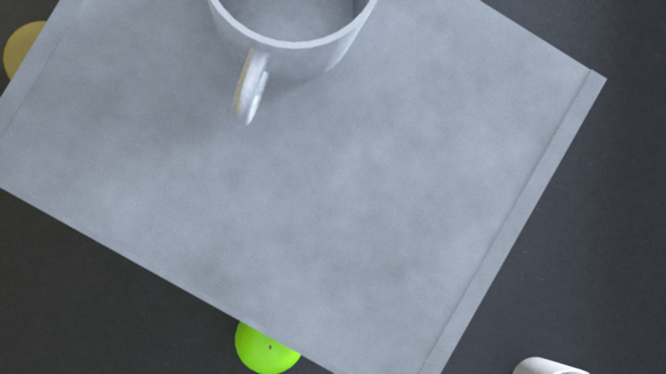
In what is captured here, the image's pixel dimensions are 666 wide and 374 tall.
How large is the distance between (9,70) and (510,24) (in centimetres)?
50.6

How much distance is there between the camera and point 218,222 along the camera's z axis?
1.379 feet

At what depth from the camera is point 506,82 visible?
1.435 feet

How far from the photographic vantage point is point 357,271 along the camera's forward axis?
1.407 ft

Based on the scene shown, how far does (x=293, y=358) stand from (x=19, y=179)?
457mm

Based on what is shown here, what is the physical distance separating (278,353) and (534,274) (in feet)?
1.157

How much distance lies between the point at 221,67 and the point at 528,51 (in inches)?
7.79

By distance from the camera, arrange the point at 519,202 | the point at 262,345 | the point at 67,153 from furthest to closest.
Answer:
the point at 262,345 > the point at 519,202 > the point at 67,153

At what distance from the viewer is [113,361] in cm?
83.4

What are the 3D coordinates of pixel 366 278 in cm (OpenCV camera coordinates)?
(2.1, 5.8, 43.0)

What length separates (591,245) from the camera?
2.927 ft

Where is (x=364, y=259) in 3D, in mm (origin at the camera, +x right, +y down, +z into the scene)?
(20, 46, 429)

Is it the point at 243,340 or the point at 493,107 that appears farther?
the point at 243,340

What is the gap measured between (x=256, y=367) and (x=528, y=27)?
21.65 inches

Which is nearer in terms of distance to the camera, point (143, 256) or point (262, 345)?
point (143, 256)

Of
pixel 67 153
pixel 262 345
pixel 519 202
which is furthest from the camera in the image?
pixel 262 345

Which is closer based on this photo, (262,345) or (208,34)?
(208,34)

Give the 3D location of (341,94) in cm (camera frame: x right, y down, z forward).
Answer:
(0.5, -5.8, 42.7)

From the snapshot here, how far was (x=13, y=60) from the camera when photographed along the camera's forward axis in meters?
0.684

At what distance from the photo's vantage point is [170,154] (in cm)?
41.7

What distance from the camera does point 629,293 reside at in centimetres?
89.8

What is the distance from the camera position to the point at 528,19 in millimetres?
882

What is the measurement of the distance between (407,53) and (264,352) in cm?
45.9
